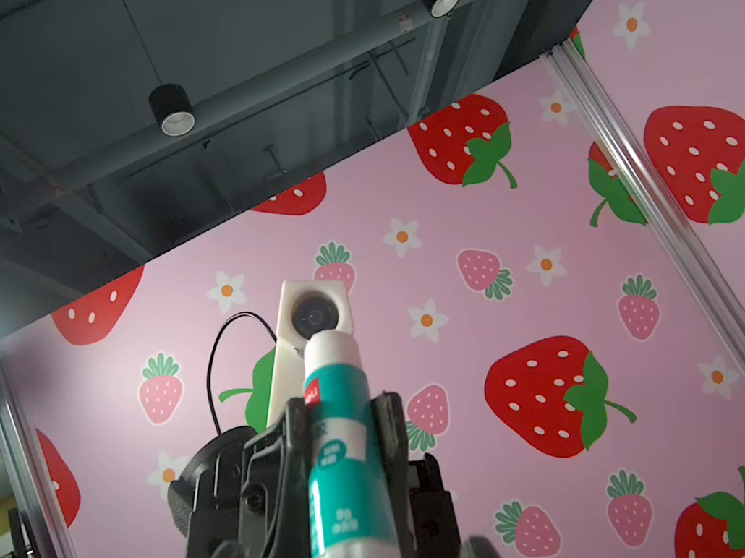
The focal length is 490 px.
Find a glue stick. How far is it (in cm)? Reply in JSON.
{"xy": [356, 556], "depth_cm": 9.9}
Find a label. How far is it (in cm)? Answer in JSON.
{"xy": [351, 508], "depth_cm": 10.7}
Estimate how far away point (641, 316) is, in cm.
74.1
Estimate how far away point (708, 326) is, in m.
0.74
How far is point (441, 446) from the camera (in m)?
0.70
